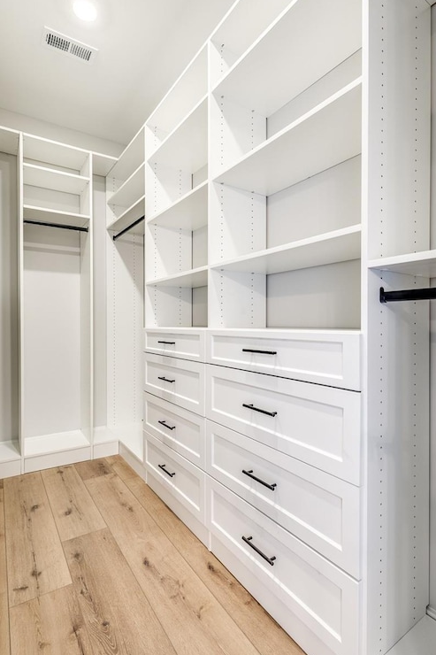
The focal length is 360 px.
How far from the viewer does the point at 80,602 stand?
1430 mm

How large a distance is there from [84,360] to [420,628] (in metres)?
2.66

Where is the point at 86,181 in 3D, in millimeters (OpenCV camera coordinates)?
(-1061, -1179, 2869)

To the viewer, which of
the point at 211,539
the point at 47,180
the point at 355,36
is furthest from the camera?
the point at 47,180

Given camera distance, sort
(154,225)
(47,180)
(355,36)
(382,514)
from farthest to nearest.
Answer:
(47,180), (154,225), (355,36), (382,514)

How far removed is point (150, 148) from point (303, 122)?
56.6 inches

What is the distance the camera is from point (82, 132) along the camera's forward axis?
3.08 metres

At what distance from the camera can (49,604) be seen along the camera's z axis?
4.66 feet

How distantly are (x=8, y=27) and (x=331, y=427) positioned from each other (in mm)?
2656

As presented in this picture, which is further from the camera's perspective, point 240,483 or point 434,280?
point 240,483

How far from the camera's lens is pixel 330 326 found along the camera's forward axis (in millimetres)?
1562

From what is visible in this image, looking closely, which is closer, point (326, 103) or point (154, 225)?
point (326, 103)

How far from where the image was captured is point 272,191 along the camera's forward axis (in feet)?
5.94

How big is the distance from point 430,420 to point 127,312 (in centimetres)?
264

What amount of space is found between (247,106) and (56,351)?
2350 mm

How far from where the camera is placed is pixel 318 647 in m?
1.17

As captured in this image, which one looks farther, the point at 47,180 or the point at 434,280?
the point at 47,180

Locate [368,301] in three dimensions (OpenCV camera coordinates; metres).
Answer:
(0.41, -0.07, 1.01)

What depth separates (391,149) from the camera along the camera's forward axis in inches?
42.2

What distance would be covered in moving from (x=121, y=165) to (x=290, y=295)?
6.52 ft

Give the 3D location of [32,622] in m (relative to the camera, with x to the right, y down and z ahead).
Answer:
(-0.68, 1.08, 1.34)

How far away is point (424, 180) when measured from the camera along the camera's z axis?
3.83 ft

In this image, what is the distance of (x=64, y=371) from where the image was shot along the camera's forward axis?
10.1ft
